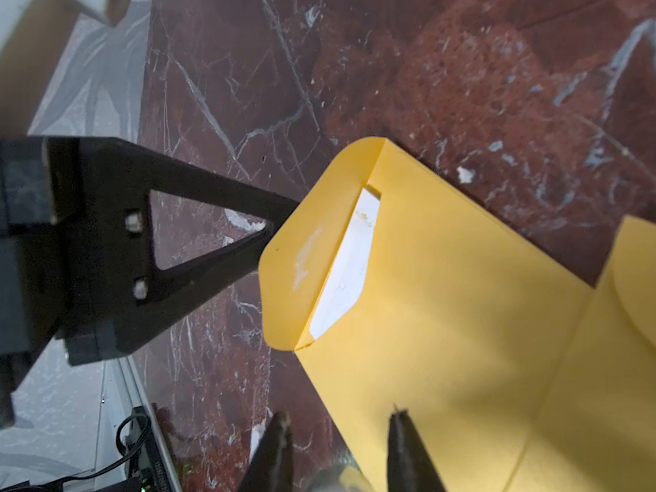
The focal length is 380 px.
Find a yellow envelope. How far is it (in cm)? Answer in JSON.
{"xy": [450, 337], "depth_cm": 12.4}
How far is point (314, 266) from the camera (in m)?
0.16
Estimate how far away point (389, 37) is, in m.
0.16
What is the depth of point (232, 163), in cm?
26.8
